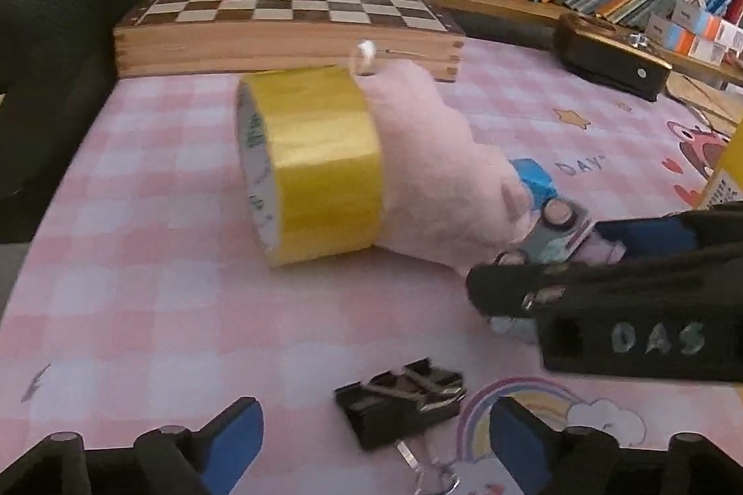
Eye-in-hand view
If the yellow tape roll tows the toy car behind it, which way is the pair heading in the image, right or left? Format: JSON
Answer: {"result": "left"}
Does the right half of the photo contain less or more of the toy car than the left half? Format: JSON
Answer: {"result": "more"}
A scanner reads this picture one horizontal line at a time, beginning with the top line. Which of the black binder clip or the toy car does it reach first? Format: JSON
Answer: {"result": "the toy car"}
If a bug swapped left and right in a detector, which object would it wrongly call the left one, the yellow tape roll or the pink plush pig? Format: JSON
Answer: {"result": "the pink plush pig"}
If the image is covered over from the top downward, is the yellow tape roll hidden before the black binder clip? Format: JSON
Answer: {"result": "yes"}
